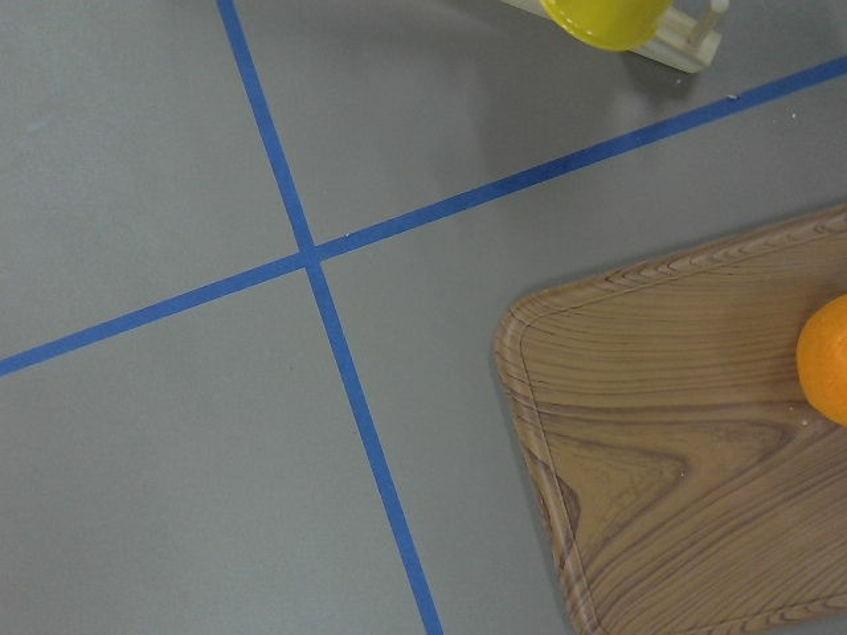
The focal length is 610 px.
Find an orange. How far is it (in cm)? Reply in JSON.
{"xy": [822, 344], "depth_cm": 30.5}
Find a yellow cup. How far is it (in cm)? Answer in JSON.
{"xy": [616, 25], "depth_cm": 29.6}
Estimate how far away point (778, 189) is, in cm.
35.4
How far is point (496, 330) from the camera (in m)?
0.362
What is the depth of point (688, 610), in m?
0.346
